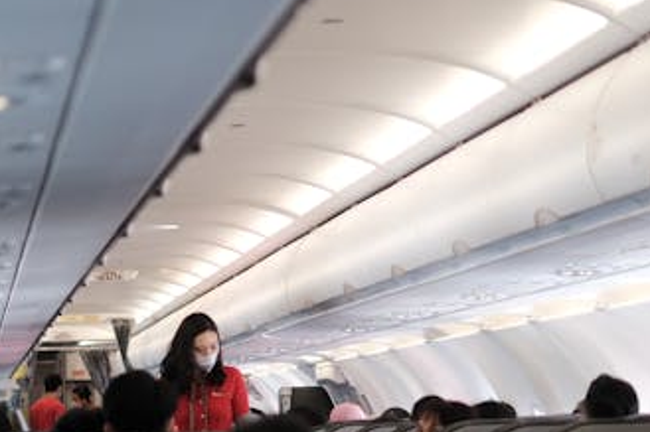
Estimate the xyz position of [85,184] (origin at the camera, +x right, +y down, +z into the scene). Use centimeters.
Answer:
(-182, -24, 1334)

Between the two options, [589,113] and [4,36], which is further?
[589,113]

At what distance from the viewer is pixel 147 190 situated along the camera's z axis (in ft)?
44.9

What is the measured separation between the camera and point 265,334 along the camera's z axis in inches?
1092

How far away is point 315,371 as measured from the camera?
41.6 meters

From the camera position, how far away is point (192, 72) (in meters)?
9.22

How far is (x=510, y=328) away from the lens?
1037 inches

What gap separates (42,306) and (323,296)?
17.7ft

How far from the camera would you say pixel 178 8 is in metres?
7.93

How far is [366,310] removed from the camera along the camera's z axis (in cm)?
2248

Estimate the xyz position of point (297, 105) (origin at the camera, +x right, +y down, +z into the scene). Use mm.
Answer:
(-281, -1112, 17837)

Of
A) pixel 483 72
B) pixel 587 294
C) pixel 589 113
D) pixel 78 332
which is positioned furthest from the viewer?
pixel 78 332

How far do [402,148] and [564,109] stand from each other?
20.3ft

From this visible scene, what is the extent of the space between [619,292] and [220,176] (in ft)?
17.0

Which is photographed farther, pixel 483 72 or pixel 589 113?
pixel 483 72

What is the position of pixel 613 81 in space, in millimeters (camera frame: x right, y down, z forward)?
(1931, -898, 12071)

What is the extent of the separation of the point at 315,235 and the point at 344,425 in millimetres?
8409

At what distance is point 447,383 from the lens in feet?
106

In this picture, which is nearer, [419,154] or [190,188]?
[419,154]

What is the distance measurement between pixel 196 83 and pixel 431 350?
2202 centimetres

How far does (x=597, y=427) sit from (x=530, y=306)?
17448mm

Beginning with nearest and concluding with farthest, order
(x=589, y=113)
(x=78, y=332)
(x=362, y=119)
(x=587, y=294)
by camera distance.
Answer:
(x=589, y=113) → (x=362, y=119) → (x=587, y=294) → (x=78, y=332)

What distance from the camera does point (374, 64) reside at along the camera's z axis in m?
15.9
